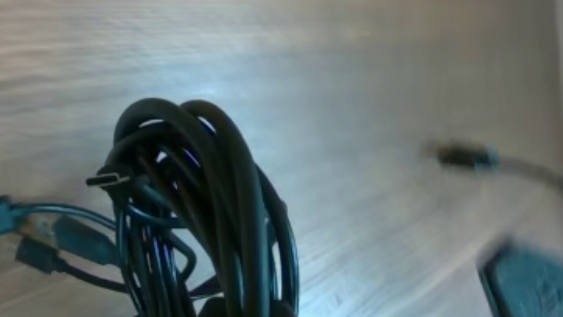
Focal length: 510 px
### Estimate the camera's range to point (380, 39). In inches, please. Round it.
16

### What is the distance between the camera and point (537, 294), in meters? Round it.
0.16

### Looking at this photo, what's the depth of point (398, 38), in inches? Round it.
17

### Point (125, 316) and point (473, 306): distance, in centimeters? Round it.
43

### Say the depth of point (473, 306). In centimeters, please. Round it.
56

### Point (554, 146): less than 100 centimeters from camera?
yep

